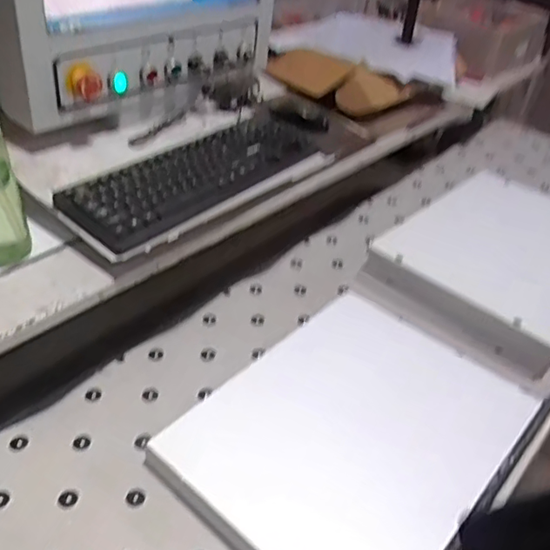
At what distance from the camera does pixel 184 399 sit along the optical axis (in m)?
0.722

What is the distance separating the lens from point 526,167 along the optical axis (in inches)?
51.85

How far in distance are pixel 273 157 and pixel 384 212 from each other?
0.990 ft

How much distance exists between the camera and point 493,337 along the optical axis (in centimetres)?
80.9

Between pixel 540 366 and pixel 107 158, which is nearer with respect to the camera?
pixel 540 366

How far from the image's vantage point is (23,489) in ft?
2.006

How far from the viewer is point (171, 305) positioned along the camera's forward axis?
54.18 inches

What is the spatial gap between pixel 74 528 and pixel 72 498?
33 millimetres

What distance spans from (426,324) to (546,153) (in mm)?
683

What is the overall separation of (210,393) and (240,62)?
604mm

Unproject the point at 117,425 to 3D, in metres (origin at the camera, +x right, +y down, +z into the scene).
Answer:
(-0.189, 0.180, 0.687)

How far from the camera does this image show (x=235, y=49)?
1.003 metres

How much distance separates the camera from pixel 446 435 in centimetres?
76.2

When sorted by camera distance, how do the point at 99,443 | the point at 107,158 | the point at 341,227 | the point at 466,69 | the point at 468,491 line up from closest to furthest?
the point at 99,443, the point at 468,491, the point at 107,158, the point at 341,227, the point at 466,69

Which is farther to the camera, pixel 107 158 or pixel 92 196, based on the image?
pixel 107 158

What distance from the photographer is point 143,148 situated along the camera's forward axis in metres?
0.898

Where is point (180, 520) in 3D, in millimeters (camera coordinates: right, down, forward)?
(-99, 257, 601)

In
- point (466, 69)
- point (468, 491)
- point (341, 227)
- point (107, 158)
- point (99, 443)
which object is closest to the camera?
point (99, 443)

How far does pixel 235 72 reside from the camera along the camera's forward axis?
1005mm

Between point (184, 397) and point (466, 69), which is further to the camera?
point (466, 69)

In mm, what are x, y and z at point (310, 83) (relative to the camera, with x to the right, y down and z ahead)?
(68, -370, 1106)

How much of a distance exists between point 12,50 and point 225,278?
0.774 meters

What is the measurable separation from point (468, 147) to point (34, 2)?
2.924ft
